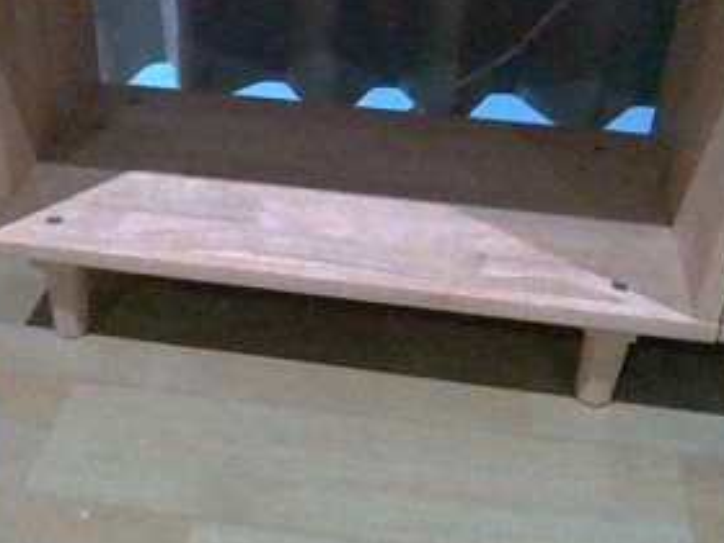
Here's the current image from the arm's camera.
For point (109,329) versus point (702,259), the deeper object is point (109,329).
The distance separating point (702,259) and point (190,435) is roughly 0.412 m.
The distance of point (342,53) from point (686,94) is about 0.365 m.
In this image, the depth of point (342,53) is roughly 1.050 m.
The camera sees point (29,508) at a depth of 0.750 m.
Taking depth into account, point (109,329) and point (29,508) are 0.191 m apart.
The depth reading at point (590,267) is 0.833 m.
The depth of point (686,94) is 0.830 m.
